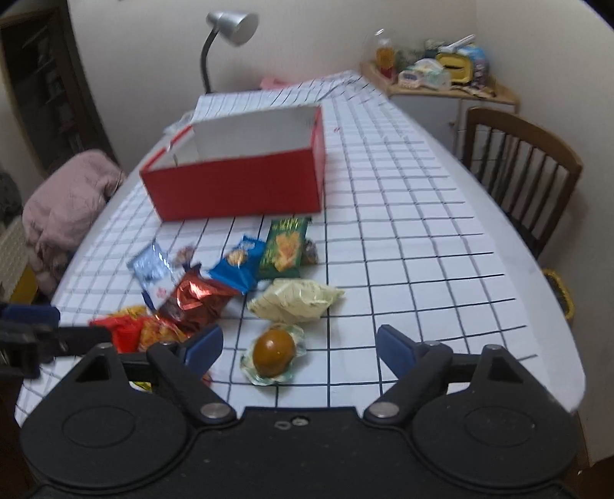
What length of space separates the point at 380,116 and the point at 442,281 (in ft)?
1.904

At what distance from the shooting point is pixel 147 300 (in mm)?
324

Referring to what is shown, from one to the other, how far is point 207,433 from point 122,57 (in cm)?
146.2

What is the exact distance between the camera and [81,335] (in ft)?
0.409

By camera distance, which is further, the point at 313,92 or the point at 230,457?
the point at 313,92

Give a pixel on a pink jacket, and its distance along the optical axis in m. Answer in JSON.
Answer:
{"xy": [65, 203], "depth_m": 0.818}

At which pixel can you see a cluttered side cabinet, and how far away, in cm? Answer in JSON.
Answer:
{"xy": [436, 111], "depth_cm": 84.7}

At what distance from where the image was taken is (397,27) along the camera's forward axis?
855 mm

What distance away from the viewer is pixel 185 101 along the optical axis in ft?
3.464

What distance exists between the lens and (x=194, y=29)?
0.826 meters

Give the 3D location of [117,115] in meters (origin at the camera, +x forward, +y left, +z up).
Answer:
(1.039, 0.891, 0.704)

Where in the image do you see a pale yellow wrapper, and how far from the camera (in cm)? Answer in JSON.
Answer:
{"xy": [295, 299], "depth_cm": 26.1}

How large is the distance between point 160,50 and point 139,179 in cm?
75.7

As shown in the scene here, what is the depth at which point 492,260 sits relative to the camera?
311 mm

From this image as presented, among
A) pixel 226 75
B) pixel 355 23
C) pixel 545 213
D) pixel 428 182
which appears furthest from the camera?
pixel 226 75

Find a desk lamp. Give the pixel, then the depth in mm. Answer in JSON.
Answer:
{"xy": [226, 34], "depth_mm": 687}

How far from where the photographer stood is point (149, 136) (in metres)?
1.149

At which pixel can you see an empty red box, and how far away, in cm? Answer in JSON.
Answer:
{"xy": [237, 187], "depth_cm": 39.3}

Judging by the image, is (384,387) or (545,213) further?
(545,213)

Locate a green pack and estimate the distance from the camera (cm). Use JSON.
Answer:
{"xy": [283, 250], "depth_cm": 31.7}

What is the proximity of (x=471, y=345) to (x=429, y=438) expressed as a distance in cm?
25.0

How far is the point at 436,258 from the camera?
32.8cm

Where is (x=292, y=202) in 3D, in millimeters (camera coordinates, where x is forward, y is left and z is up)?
(407, 13, 84)
